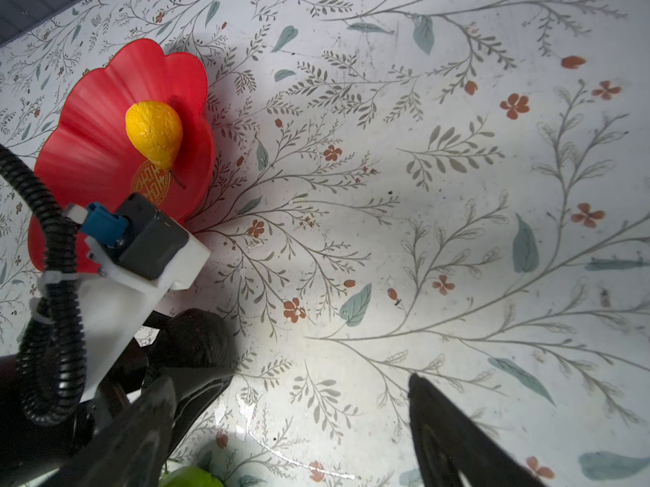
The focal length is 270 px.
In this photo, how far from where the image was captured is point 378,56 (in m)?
0.235

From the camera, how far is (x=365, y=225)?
0.705ft

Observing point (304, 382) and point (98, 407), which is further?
point (304, 382)

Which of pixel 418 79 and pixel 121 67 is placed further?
pixel 121 67

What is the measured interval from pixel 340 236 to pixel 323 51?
0.544 feet

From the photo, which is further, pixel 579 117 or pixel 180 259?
pixel 579 117

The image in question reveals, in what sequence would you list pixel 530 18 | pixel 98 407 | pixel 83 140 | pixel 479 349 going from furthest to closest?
pixel 83 140
pixel 530 18
pixel 479 349
pixel 98 407

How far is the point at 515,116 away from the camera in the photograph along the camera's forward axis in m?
0.199

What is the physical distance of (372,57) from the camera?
23.6cm

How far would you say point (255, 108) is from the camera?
263mm

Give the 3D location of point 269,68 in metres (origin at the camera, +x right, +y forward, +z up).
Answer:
(-0.056, 0.265, 0.164)

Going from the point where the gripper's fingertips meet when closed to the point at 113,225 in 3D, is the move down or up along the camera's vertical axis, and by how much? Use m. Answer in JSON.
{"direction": "up", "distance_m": 0.057}

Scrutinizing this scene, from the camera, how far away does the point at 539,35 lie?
0.204 metres

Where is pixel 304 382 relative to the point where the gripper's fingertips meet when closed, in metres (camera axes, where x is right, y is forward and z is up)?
(-0.005, 0.114, -0.050)

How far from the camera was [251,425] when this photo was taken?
0.214 metres

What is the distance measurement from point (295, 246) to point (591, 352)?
188 millimetres

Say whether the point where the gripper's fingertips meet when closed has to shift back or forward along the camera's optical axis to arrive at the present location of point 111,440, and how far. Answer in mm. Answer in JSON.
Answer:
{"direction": "back", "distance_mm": 35}

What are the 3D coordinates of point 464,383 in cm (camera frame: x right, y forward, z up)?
(8.5, 18.2, -8.1)

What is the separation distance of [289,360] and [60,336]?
5.73 inches

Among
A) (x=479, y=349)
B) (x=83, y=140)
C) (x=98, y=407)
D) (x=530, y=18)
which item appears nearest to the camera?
(x=98, y=407)

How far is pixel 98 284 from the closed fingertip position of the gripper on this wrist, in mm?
108

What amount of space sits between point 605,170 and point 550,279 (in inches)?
2.69

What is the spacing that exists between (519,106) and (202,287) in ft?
0.921

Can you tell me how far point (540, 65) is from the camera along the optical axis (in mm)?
200

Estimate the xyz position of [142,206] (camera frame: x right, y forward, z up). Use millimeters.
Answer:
(-99, 137, 19)

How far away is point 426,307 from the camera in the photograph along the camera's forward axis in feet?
0.638

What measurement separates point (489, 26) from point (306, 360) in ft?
0.885
